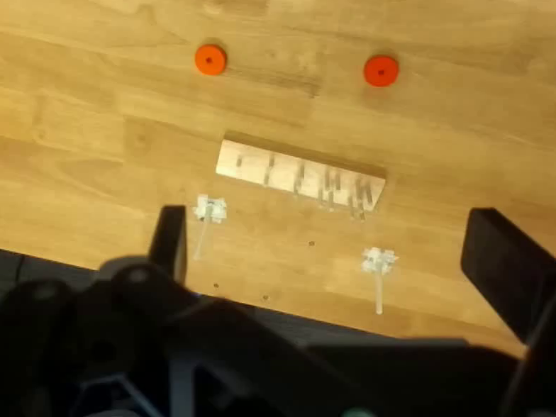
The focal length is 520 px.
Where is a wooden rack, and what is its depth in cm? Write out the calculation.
Position in the image: (254, 163)
Edges: (218, 158), (379, 195)
Span in the image = sqrt((379 - 218)**2 + (195 - 158)**2) = 165 px
Real span ~ 21.5 cm
Depth = focal length * real span / span in the image = 520 * 21.5 / 165 = 67.8 cm
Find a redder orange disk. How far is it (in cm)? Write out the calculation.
Position in the image: (381, 71)
Edges: (363, 70), (398, 70)
Span in the image = 398 - 363 = 35 px
Real span ~ 3.9 cm
Depth = focal length * real span / span in the image = 520 * 3.9 / 35 = 57.9 cm
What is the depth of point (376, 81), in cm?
60.1
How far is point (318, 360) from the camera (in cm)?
8.2
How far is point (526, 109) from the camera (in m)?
0.60
